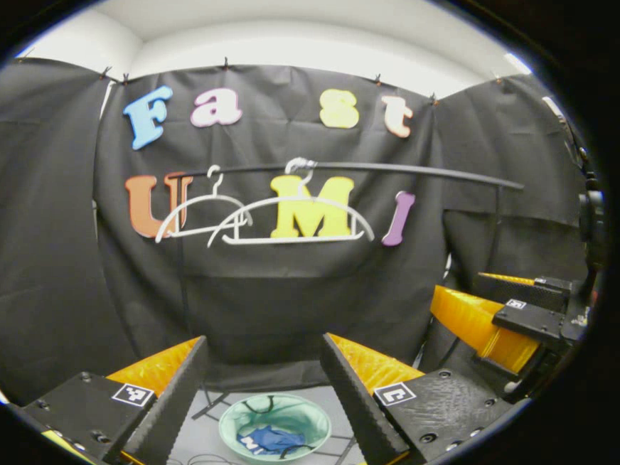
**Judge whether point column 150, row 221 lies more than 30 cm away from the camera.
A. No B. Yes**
B

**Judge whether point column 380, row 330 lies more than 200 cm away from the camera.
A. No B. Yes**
A

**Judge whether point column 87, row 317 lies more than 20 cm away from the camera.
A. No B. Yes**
B

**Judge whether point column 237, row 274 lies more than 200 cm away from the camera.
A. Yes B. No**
B

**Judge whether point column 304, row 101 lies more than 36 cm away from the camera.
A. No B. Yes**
B

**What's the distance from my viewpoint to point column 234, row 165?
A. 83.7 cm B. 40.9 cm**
A

